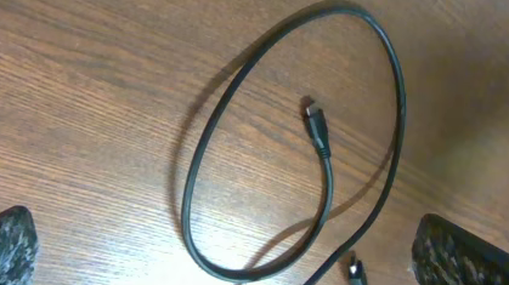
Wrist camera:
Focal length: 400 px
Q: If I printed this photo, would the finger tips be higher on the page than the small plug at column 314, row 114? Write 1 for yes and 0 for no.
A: 0
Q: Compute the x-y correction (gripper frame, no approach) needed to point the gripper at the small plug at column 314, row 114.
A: right: 6.1 cm, down: 7.2 cm
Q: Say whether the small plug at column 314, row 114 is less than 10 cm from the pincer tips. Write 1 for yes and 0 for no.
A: 0
